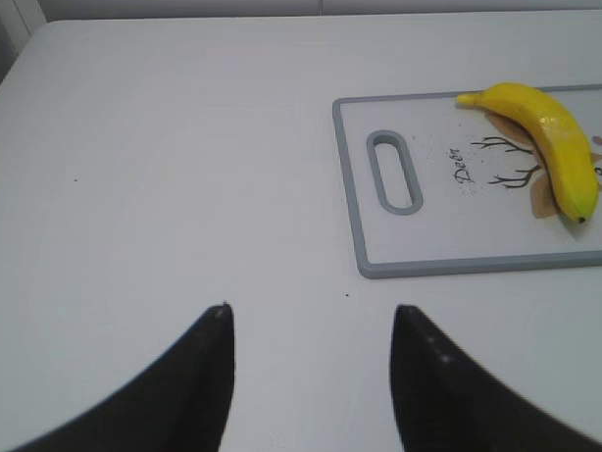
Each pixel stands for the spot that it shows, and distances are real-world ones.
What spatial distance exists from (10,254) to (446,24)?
56.5 cm

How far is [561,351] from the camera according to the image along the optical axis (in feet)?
1.149

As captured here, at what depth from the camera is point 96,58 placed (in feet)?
1.957

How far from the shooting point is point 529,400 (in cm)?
33.0

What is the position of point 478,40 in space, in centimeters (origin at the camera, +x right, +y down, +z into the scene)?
(22.3, -23.3, 60.2)

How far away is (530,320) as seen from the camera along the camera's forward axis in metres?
0.366

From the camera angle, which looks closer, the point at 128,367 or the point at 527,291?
the point at 128,367

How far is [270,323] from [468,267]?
0.165m

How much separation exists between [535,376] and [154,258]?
0.997 ft

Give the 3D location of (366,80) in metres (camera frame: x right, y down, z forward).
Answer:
(0.076, -0.169, 0.556)

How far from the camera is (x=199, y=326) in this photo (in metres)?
0.104

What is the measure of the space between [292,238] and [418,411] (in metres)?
0.321

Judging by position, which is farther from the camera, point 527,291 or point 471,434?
point 527,291

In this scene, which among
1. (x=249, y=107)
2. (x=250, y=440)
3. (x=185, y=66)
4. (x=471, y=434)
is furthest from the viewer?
(x=185, y=66)

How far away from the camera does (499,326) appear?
36.3 cm

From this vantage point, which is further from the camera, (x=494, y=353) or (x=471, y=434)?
(x=494, y=353)

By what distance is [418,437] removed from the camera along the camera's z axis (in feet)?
0.324

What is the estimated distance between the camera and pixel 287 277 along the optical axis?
0.392 metres

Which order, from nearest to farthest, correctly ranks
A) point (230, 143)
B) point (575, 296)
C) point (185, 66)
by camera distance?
point (575, 296) < point (230, 143) < point (185, 66)

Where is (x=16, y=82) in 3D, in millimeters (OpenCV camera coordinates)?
(-334, -168, 568)

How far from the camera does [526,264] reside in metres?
0.392

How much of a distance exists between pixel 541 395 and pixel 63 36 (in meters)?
0.667

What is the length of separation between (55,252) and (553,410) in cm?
39.9
